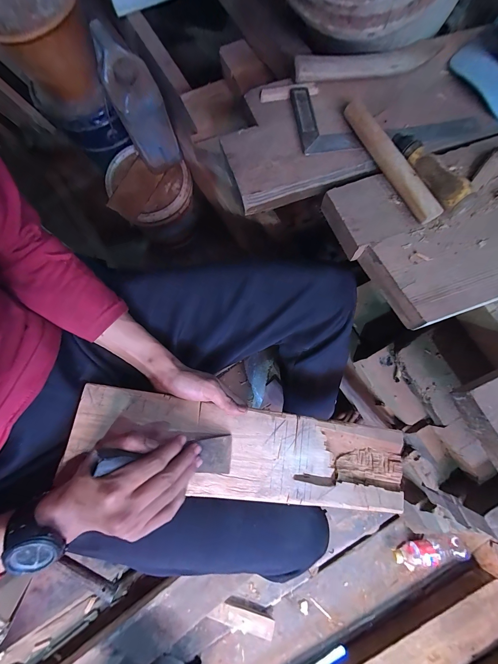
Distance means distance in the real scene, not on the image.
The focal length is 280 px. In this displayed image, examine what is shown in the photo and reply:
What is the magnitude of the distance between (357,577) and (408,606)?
0.473ft

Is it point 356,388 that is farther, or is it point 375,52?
point 356,388

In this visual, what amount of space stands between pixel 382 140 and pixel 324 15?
17.3cm

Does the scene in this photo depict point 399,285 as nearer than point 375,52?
Yes

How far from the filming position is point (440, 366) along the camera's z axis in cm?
41.8

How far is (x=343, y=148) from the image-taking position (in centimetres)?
37.9

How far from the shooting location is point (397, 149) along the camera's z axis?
359mm

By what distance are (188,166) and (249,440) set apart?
0.873 metres

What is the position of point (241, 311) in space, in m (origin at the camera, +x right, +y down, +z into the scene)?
(-0.011, -0.029, 0.395)

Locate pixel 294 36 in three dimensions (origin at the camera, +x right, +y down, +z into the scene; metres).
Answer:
(0.075, -0.490, 0.462)

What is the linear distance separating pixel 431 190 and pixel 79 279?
45.6 cm

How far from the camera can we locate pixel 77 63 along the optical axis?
0.772 m

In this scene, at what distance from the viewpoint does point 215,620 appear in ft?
2.671

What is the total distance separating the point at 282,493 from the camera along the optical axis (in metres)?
0.379

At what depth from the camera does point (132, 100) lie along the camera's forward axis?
26.15 inches

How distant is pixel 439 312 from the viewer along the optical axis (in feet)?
1.056

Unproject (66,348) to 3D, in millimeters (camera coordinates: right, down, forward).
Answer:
(-242, 23, 370)

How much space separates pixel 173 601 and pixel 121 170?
129.2cm

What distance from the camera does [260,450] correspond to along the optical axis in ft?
1.268

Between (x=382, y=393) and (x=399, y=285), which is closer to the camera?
(x=399, y=285)

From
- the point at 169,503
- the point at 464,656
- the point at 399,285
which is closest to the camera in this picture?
the point at 169,503

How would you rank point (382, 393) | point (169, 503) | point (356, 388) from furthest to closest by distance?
point (356, 388)
point (382, 393)
point (169, 503)

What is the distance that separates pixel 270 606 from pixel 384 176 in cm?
111.8
